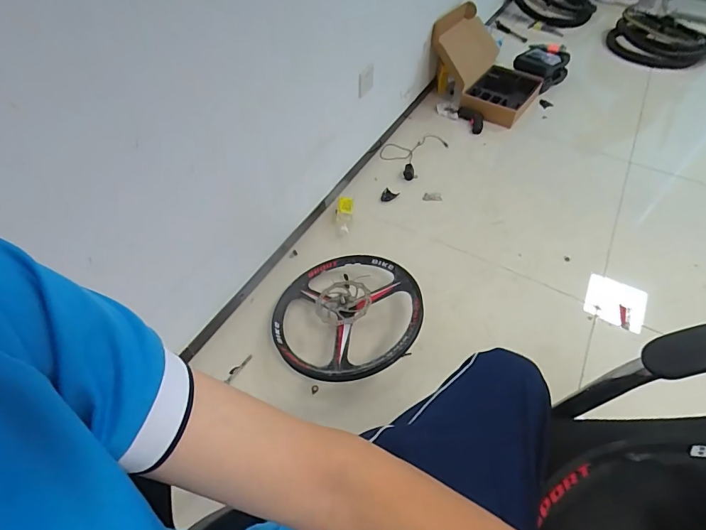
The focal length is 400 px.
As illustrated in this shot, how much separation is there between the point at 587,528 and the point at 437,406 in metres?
0.22

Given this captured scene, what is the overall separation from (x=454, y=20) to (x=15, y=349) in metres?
2.24

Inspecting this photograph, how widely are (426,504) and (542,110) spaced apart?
203.5 cm

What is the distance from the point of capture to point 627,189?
160.1cm

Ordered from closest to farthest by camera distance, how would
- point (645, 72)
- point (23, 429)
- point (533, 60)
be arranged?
point (23, 429), point (533, 60), point (645, 72)

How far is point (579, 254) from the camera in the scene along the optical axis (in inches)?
51.08

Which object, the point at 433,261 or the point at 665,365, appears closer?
the point at 665,365

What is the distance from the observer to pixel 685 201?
58.09 inches

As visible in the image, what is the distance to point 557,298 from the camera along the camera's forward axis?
3.897 feet

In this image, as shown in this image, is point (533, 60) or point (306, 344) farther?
point (533, 60)

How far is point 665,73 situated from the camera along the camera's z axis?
205.5 cm

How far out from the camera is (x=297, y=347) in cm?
111.4

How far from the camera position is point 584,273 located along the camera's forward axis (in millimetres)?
1305

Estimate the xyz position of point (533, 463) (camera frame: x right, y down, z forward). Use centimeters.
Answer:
(21.5, 23.7, 47.5)

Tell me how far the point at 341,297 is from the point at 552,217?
78.4cm

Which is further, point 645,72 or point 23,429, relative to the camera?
point 645,72

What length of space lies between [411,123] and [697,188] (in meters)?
1.12

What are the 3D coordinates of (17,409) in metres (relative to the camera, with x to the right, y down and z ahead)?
(-0.142, 0.061, 0.169)

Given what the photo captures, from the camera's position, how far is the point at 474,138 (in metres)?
1.75

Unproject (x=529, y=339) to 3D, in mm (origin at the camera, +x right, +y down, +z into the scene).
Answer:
(509, 216, 1149)

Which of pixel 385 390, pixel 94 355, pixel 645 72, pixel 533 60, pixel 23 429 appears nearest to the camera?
pixel 23 429

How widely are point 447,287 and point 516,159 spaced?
74.1 cm

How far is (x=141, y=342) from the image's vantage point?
0.23m
